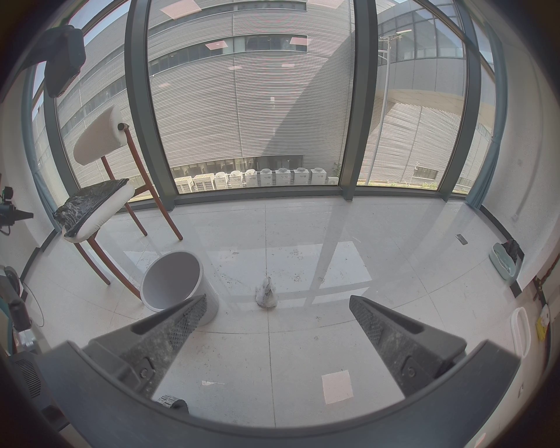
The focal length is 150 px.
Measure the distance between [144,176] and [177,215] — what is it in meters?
0.55

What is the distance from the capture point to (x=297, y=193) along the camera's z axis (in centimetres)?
118.0

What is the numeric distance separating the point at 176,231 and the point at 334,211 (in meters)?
1.05

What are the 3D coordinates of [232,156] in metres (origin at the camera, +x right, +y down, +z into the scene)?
(-0.348, -0.501, 1.036)

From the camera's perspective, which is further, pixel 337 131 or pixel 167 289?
pixel 337 131

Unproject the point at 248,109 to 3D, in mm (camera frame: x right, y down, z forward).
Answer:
(-202, -754, 834)

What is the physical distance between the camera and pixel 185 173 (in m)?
1.07

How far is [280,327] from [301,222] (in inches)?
24.83

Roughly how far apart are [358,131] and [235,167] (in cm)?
91.8

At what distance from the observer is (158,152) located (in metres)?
0.85

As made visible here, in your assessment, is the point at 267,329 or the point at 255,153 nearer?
the point at 267,329

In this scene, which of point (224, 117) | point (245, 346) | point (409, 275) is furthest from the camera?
point (224, 117)

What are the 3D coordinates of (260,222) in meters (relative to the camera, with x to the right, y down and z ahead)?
(-0.126, -0.015, 0.970)

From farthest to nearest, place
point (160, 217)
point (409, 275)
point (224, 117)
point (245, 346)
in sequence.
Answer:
point (160, 217), point (224, 117), point (409, 275), point (245, 346)

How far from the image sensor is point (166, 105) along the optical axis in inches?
28.21

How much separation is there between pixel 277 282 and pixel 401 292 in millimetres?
597

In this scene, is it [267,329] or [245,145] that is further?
[245,145]

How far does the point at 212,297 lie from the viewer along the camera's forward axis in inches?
19.58

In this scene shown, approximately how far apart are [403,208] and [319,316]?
1.18 metres

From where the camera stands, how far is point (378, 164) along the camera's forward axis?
1.12 m

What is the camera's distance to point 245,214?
40.70 inches

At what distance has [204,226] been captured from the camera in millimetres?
942

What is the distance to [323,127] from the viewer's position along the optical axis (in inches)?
37.07
